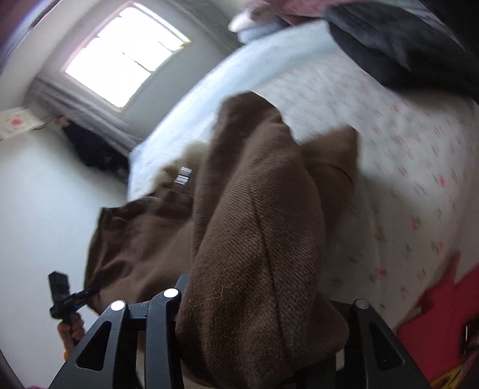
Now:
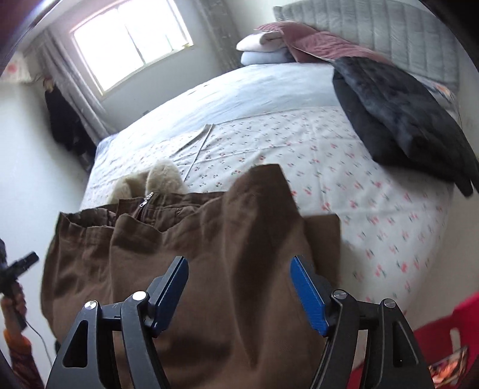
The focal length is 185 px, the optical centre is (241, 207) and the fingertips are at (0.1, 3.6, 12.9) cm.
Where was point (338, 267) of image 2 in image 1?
[375, 189]
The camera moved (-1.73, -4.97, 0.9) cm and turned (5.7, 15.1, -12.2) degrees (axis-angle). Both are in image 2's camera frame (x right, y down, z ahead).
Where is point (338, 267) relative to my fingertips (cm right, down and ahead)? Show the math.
Match in image 1: (375, 189)
Lens distortion: too large to triangulate
Depth by eye ≈ 18.7 cm
Right of the camera ≈ 11.3 cm
Down from the camera ≈ 7.0 cm
From the fingertips = (right, down, depth) - fingertips = (11.3, 7.0, 18.7) - (0.1, 3.6, 12.9) = (11.2, 3.4, 5.8) cm
Between the fingers? no
